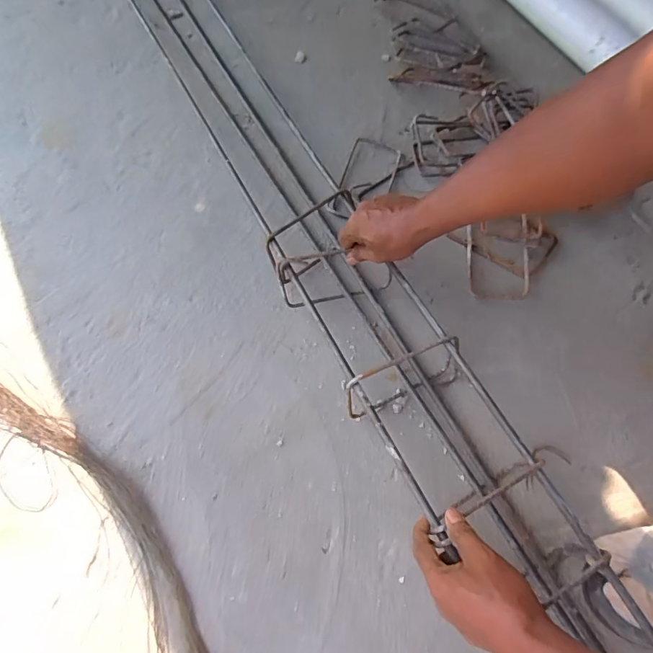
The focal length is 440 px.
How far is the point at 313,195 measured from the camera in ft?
2.240

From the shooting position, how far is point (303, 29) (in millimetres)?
839

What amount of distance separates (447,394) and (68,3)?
1102 mm

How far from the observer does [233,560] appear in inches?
19.98

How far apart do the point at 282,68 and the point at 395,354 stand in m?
0.565

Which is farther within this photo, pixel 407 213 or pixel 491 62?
pixel 491 62

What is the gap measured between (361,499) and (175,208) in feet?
1.724

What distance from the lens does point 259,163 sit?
28.16 inches

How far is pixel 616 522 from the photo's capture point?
0.520 m

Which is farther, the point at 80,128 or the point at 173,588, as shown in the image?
the point at 80,128

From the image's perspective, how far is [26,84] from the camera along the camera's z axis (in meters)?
0.837

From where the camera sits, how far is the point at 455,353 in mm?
523

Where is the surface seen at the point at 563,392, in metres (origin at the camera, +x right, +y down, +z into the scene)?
(0.318, 0.088, 0.586)

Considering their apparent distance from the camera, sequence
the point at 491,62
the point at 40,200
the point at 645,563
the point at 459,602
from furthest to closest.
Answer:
the point at 491,62 → the point at 40,200 → the point at 645,563 → the point at 459,602

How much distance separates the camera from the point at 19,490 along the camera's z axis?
54.1cm

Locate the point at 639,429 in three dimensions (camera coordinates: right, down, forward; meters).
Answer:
(0.402, 0.133, 0.562)

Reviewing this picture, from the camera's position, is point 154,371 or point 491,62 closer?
point 154,371

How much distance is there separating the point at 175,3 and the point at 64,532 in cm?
98.0

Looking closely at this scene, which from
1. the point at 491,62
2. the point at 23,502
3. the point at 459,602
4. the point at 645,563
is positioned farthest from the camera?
the point at 491,62

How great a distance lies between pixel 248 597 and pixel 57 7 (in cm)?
116.6

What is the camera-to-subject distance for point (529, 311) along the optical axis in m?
0.623

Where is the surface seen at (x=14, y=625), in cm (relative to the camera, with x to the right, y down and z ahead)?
(-35.1, 33.8, 49.4)

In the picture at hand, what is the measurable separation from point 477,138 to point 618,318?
355mm
